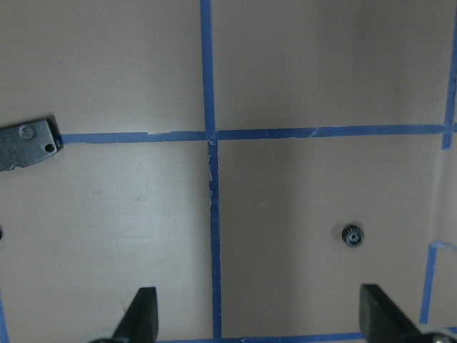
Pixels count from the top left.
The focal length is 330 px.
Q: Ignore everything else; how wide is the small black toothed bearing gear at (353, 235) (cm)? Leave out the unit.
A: 2.6
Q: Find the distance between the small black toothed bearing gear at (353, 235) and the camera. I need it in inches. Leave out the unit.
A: 14.1
